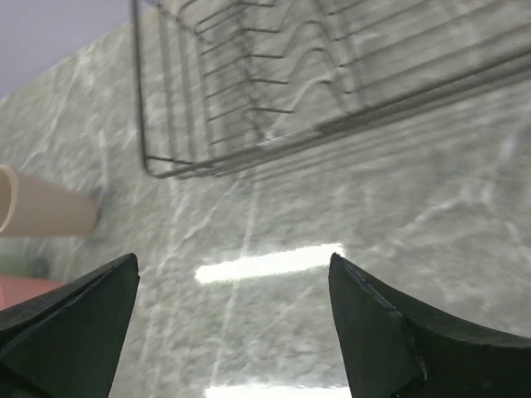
Input: Would a rightward motion of the gripper carry it toward the beige plastic tumbler at (x=17, y=204)?
Output: No.
Input: Does pushing the gripper 0.09 m ahead make its fingertips overshoot the beige plastic tumbler at (x=17, y=204)?
Output: No.
